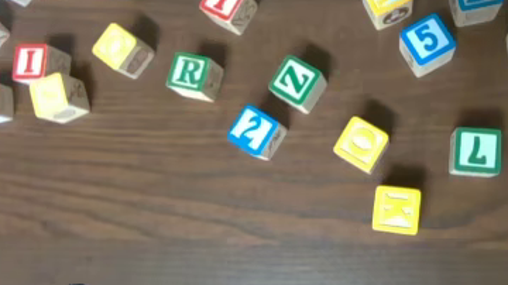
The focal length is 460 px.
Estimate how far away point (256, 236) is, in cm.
35.5
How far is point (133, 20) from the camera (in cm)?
40.1
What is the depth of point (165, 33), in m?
0.39
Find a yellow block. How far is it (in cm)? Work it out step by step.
Location: (397, 201)
Opposite edges: (394, 232), (398, 188)
Apparent size = sqrt((398 - 394)**2 + (232 - 188)**2) = 44 px
Physical size ~ 2.9 cm
Distance from the camera = focal length * physical size / apparent size = 460 * 2.9 / 44 = 30.3 cm
